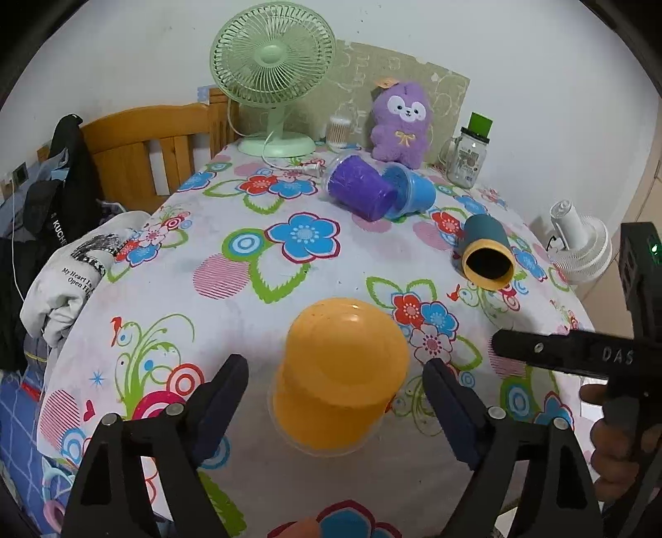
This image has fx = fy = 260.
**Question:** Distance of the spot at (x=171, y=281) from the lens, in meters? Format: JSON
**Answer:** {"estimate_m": 0.207}

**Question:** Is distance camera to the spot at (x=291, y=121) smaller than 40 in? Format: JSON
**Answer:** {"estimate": true}

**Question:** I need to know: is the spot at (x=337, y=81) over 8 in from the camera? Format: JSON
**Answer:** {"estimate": true}

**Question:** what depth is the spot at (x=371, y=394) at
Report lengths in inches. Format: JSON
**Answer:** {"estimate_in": 3.5}

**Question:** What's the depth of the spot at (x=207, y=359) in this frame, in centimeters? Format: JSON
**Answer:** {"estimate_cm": 16.4}

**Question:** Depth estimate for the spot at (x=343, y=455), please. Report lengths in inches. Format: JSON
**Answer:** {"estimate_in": 5.3}

